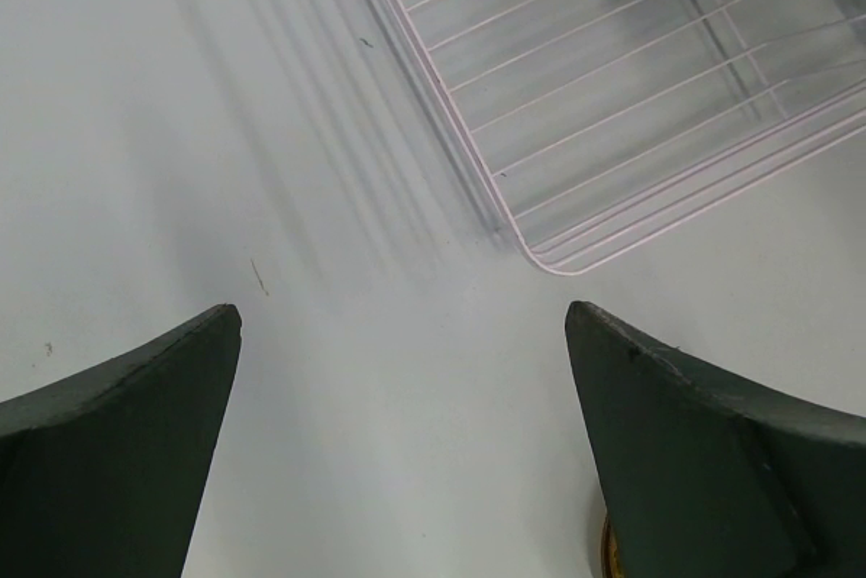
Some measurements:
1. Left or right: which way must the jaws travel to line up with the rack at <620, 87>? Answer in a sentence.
In the photo, the rack at <620, 87> is found to the right of the gripper.
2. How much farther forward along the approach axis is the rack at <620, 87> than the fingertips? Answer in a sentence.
Counting only the direction the gripper points, the rack at <620, 87> is ahead of the jaw tips by 24.0 centimeters.
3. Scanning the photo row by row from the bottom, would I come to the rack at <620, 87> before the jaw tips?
No.
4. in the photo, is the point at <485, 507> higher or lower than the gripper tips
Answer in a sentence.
The point at <485, 507> is lower in the photo.
